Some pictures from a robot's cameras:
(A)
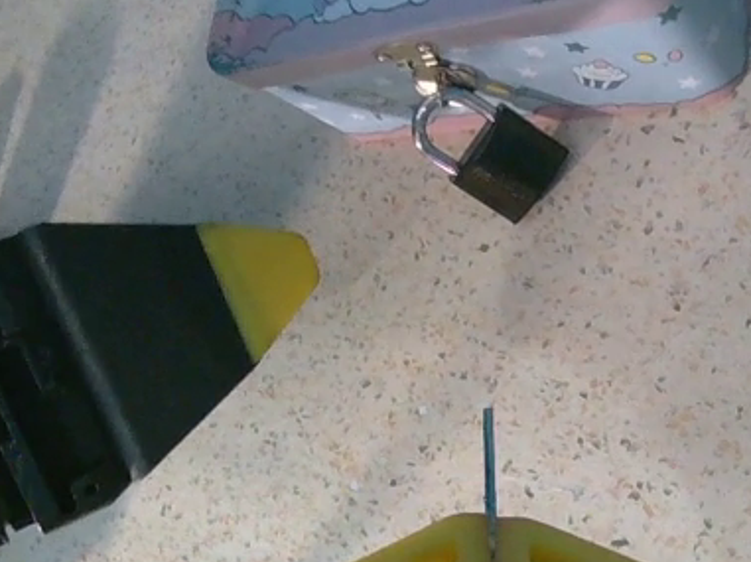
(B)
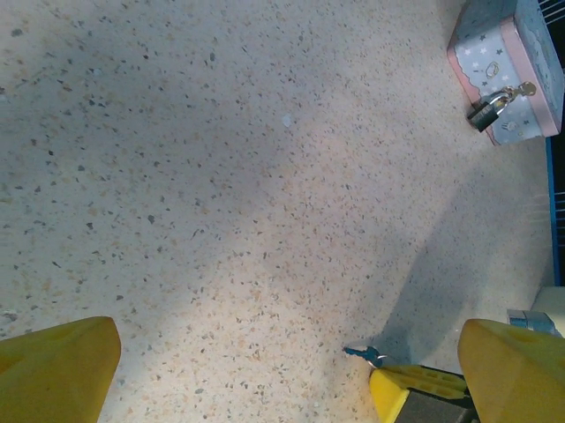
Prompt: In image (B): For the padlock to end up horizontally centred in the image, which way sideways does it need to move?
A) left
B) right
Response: A

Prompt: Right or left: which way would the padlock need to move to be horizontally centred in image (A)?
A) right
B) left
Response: B

